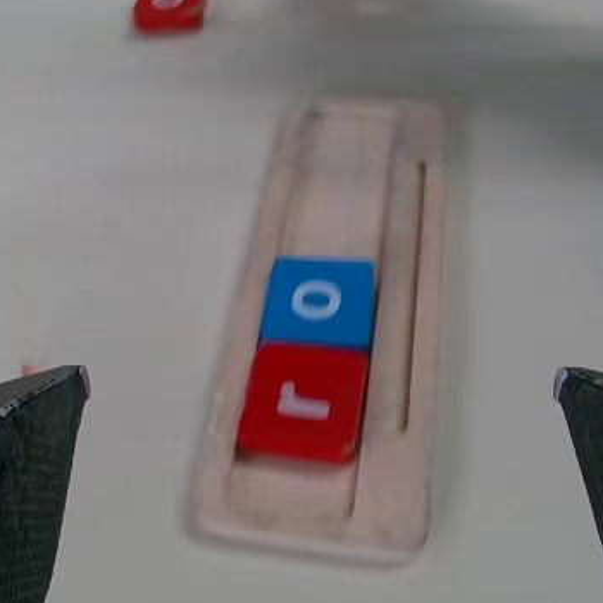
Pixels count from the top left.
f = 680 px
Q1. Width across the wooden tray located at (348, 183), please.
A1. 59 mm

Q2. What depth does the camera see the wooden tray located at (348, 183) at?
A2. 227 mm

